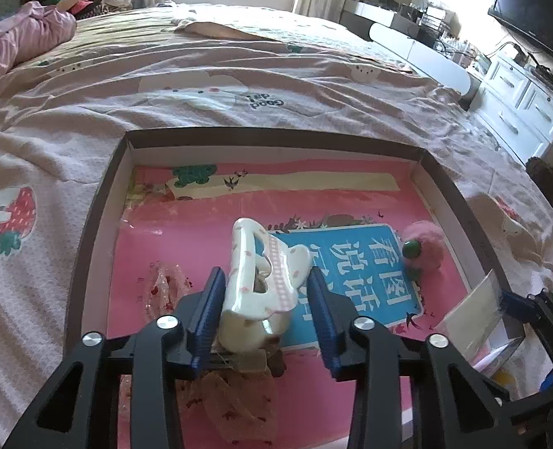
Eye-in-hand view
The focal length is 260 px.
1. Determine the additional camera distance of the pinkish printed cover at column 223, row 73 over the translucent clip at column 165, row 285. Measure in cm. Digits only.
19.3
2. Distance from the translucent clip at column 165, row 285 to the pinkish printed cover at column 223, row 73 in cm? Digits only.
31.5
3. Check whether the distance from the camera to pixel column 259, row 394 is below 20 cm.
yes
4. I want to know how far the shallow dark-rimmed box at column 98, row 206 is from the camera. Measure in cm. Digits only.
12.9
5. If you stretched a string from the shallow dark-rimmed box at column 98, row 206 straight to pixel column 103, row 330, how long would it be in cm? Digits only.
7.4
6. What's the distance from my viewpoint to pixel column 325, row 3 in cm? Digits only.
178.4
